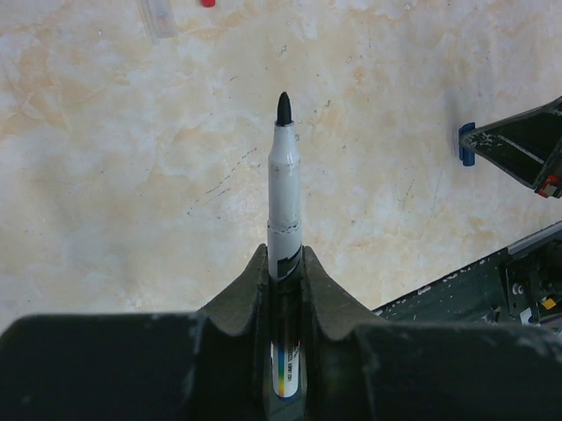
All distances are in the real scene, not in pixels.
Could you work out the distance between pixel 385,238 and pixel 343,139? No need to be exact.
approx. 0.10 m
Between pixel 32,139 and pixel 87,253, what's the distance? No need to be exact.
approx. 0.07 m
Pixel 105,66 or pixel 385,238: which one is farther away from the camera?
pixel 385,238
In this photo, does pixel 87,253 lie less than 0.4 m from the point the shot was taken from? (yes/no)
yes
